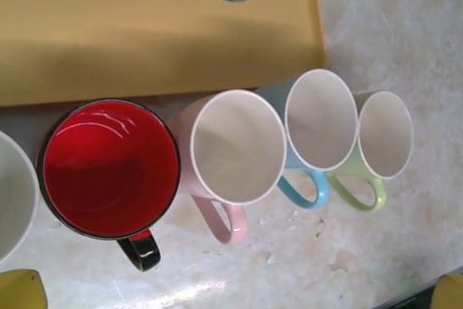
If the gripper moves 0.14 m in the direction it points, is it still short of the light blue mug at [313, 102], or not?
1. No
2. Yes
2. Yes

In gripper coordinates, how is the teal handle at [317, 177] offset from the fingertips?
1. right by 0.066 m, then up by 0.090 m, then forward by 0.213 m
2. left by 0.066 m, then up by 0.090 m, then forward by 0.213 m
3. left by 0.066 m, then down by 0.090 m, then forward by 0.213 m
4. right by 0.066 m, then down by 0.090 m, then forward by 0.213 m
4. right by 0.066 m, then down by 0.090 m, then forward by 0.213 m

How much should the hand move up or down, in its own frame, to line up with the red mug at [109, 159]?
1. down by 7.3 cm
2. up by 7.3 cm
1. down by 7.3 cm

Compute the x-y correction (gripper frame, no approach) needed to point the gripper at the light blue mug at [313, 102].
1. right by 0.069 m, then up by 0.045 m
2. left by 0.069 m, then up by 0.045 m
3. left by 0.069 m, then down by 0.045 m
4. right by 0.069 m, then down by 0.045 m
4. right by 0.069 m, then down by 0.045 m

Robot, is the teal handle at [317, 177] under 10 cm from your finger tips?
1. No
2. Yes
1. No

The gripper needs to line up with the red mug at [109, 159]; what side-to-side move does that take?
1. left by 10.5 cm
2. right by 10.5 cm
1. left by 10.5 cm

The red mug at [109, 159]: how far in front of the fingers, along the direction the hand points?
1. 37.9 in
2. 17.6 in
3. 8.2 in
3. 8.2 in

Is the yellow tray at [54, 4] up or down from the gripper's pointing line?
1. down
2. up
2. up

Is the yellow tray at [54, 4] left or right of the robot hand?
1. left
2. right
1. left

